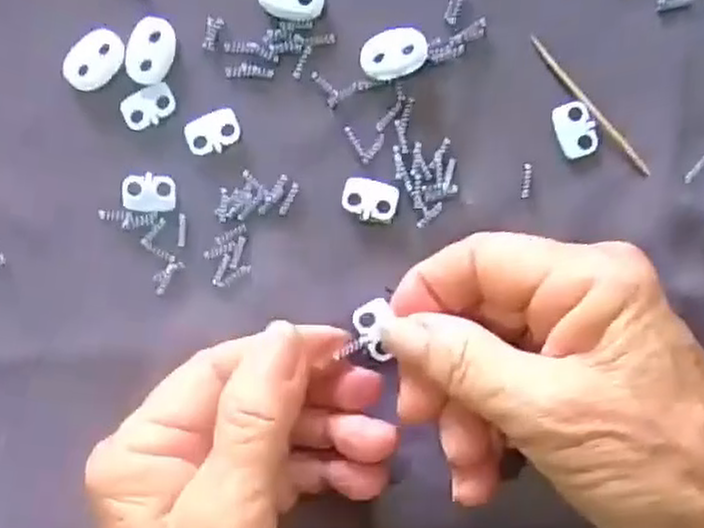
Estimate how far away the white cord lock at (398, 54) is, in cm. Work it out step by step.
Opposite edges: (359, 54), (428, 54)
Actual span ~ 2.3 cm
Apparent span = 428 - 359 = 69 px
Focal length ~ 790 px
Depth = focal length * actual span / apparent span = 790 * 2.3 / 69 = 26.3 cm
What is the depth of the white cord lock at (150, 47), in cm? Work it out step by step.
Opposite edges: (148, 16), (148, 86)
Actual span ~ 2.4 cm
Apparent span = 86 - 16 = 70 px
Depth = focal length * actual span / apparent span = 790 * 2.4 / 70 = 27.1 cm
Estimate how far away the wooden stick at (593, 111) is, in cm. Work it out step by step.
Opposite edges: (530, 38), (650, 175)
Actual span ~ 6.2 cm
Apparent span = sqrt((650 - 530)**2 + (175 - 38)**2) = 182 px
Depth = focal length * actual span / apparent span = 790 * 6.2 / 182 = 26.9 cm
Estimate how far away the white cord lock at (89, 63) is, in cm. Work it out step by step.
Opposite edges: (70, 85), (119, 36)
Actual span ~ 2.4 cm
Apparent span = sqrt((119 - 70)**2 + (85 - 36)**2) = 69 px
Depth = focal length * actual span / apparent span = 790 * 2.4 / 69 = 27.5 cm
